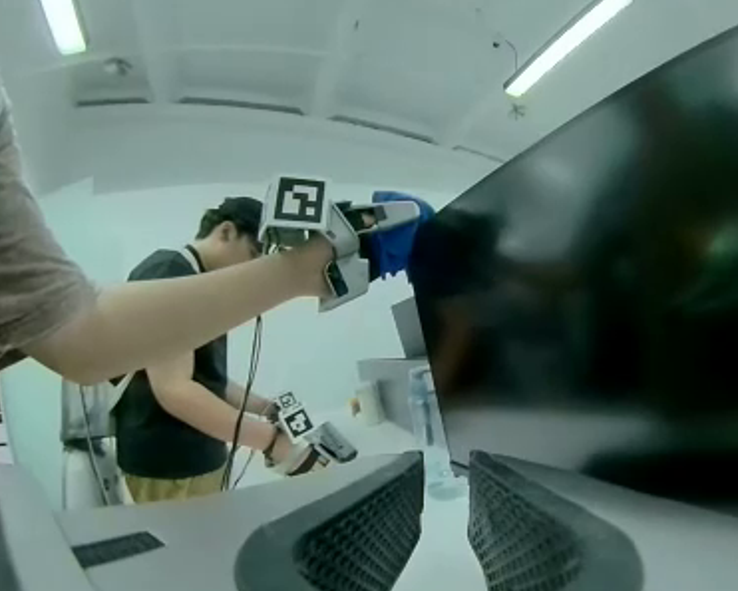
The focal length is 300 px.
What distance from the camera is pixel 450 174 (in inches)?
123.37

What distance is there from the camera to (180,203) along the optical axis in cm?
219.0

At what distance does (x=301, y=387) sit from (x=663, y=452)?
2.16 metres

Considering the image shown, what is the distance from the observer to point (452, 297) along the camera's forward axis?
0.35 metres

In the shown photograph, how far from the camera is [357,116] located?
2910mm

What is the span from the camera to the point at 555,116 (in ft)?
8.97

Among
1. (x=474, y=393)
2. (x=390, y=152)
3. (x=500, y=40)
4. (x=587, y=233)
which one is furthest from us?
(x=390, y=152)

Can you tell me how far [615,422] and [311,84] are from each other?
10.839 feet

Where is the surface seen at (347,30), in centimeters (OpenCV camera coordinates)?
(-27.5, -202.5, 193.7)

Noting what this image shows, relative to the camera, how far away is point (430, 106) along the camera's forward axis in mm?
2842

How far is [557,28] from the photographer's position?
1728mm

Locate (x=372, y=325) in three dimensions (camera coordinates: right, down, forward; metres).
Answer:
(0.028, 0.234, 2.375)

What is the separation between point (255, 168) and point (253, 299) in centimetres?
249.4

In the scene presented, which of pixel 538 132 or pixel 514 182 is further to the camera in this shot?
pixel 538 132

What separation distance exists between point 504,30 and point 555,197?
287.8cm

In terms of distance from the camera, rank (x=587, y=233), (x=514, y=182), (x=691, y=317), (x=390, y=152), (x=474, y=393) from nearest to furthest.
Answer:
1. (x=691, y=317)
2. (x=587, y=233)
3. (x=514, y=182)
4. (x=474, y=393)
5. (x=390, y=152)

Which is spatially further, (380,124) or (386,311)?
(380,124)

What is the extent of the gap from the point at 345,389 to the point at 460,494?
5.846 ft

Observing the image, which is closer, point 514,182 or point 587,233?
point 587,233

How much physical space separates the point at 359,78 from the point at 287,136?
2.794ft

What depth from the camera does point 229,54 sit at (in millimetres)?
2182

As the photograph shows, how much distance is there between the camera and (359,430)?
112.7 cm

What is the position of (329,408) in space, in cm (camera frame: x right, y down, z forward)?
(-30.6, 81.4, 214.6)
